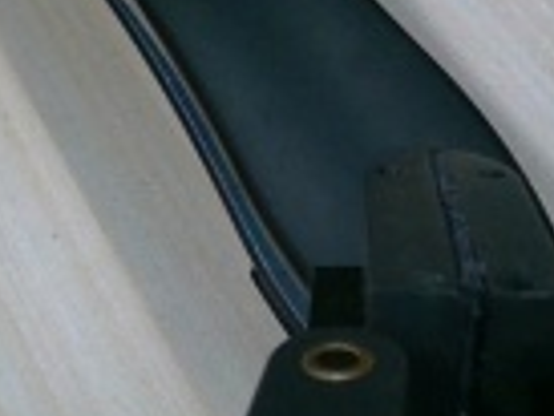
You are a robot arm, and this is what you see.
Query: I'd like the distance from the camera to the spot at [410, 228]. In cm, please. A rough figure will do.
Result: About 9 centimeters
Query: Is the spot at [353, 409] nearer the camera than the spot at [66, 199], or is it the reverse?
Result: The spot at [353, 409]
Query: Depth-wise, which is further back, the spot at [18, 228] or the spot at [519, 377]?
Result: The spot at [18, 228]
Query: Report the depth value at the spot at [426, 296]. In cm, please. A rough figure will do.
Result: About 8 centimeters
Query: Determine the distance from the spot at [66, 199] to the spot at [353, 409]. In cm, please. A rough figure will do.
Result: About 16 centimeters
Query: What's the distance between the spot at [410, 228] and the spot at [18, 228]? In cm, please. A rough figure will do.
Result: About 14 centimeters
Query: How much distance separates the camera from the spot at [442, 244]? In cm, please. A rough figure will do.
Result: About 9 centimeters
